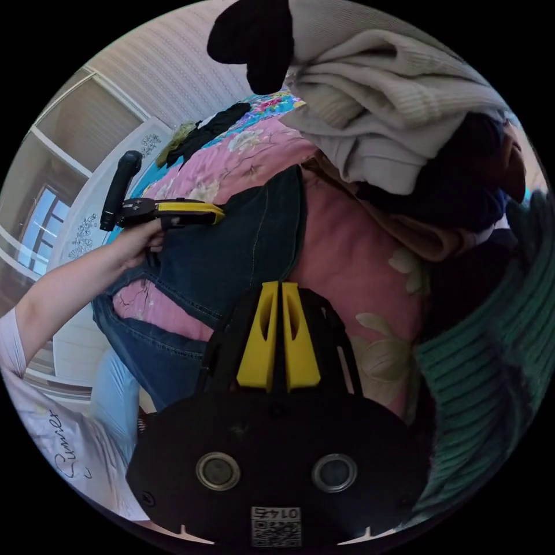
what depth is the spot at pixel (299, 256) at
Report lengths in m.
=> 0.193 meters.
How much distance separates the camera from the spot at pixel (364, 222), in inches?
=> 6.9 inches.
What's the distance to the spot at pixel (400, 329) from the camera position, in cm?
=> 12.8 centimeters.
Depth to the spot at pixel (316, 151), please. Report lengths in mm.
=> 220 millimeters.
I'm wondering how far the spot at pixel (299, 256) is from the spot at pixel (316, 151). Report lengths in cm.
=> 20.0 centimeters.
